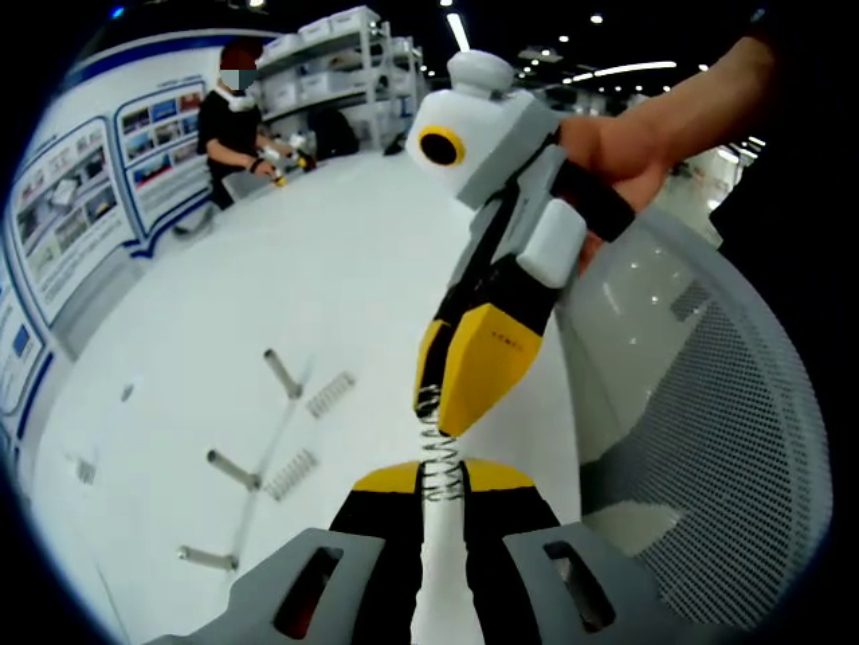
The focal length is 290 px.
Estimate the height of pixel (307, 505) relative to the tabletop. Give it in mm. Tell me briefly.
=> Relative to the tabletop, the height of pixel (307, 505) is 0 millimeters.
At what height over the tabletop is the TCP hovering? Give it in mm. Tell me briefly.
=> To bring its tips level with the tabletop, the hand must descend 82 millimeters.
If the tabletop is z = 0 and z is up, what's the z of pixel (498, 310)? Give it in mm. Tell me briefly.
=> Relative to the tabletop, the height of pixel (498, 310) is 139 millimeters.
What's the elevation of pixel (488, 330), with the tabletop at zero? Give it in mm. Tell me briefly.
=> Pixel (488, 330) is 134 millimeters above the tabletop.
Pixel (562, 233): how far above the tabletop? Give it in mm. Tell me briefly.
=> Pixel (562, 233) is 160 millimeters above the tabletop.
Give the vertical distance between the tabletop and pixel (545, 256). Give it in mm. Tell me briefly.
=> Relative to the tabletop, the height of pixel (545, 256) is 154 millimeters.
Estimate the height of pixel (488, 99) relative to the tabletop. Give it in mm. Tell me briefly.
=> Measured up from the tabletop, pixel (488, 99) is at 211 millimeters.
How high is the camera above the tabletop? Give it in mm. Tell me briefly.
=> The camera is 204 millimeters above the tabletop.
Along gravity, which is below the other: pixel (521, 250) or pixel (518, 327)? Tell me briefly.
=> The one that's lower is pixel (518, 327).
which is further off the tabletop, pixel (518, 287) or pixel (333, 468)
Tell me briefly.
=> Of pixel (518, 287) and pixel (333, 468), pixel (518, 287) is higher.
